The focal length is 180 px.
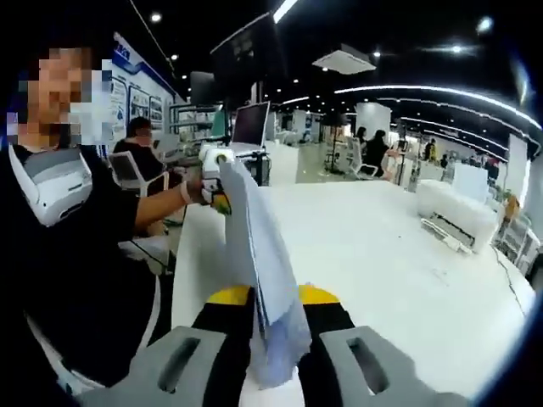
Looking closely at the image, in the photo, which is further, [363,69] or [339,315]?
[363,69]

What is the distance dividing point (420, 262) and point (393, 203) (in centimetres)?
42.2

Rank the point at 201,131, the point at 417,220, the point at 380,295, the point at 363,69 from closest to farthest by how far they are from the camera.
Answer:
1. the point at 380,295
2. the point at 417,220
3. the point at 363,69
4. the point at 201,131

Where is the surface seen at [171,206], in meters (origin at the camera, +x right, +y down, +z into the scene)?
(-0.275, 0.002, 0.438)

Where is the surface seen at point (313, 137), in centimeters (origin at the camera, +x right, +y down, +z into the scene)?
(135.0, -221.7, 542.4)

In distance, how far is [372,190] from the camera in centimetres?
83.3

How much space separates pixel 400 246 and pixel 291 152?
1999mm

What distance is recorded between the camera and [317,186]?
2.740 feet

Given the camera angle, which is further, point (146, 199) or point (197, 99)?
point (197, 99)

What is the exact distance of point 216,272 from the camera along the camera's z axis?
1.055ft

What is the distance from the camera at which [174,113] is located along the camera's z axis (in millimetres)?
4381

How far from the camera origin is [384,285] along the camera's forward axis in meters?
0.286

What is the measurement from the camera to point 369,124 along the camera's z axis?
4941 millimetres

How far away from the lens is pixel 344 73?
282.9 centimetres

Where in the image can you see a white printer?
(454, 212)

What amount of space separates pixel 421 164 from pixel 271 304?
5922 mm

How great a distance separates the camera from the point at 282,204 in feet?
2.050

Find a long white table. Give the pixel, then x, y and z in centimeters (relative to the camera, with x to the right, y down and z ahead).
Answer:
(382,254), at (27.6, 12.3, 37.5)

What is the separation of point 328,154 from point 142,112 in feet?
15.463

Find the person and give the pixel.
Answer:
(81, 254)
